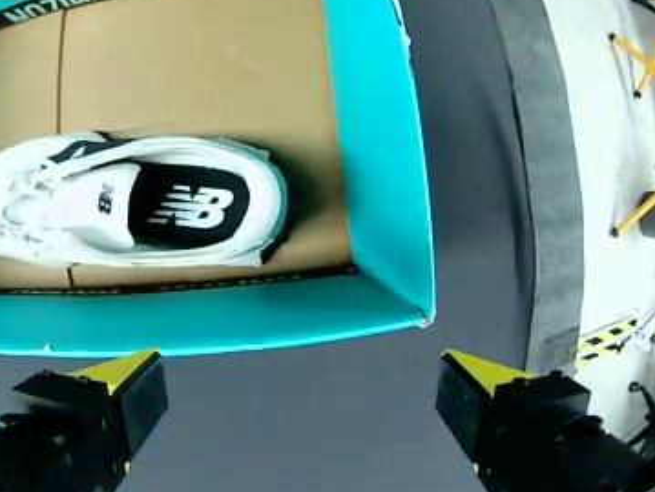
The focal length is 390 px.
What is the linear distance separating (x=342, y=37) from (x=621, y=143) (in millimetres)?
1679

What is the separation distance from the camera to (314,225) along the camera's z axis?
31.9 centimetres

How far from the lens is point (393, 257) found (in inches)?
8.97

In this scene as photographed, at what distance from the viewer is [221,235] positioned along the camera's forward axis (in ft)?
0.859

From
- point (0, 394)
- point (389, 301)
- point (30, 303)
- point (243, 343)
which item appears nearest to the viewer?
point (243, 343)

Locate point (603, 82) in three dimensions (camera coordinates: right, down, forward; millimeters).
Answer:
(1229, -680, 1249)

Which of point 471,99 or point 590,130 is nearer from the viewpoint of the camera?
point 471,99

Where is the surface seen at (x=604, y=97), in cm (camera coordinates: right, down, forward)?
(122.5, -61.1, 125.5)

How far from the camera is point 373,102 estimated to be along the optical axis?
0.728ft

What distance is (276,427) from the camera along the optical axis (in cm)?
33.7

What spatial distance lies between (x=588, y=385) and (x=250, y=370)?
1.742 metres

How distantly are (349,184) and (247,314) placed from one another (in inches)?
5.57

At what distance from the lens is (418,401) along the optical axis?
361mm

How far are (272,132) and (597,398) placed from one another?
1943mm

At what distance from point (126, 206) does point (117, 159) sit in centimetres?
4.0

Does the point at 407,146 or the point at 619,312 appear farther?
the point at 619,312

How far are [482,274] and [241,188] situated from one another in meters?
0.244

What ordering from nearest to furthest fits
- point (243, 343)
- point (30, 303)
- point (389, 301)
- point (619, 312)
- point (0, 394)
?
point (243, 343), point (389, 301), point (30, 303), point (0, 394), point (619, 312)

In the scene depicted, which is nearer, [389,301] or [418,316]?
[418,316]

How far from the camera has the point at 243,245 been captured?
0.754 ft

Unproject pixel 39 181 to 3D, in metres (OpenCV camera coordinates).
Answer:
(-0.191, -0.040, 0.200)

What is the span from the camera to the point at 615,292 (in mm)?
1346

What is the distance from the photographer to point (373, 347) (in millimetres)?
345
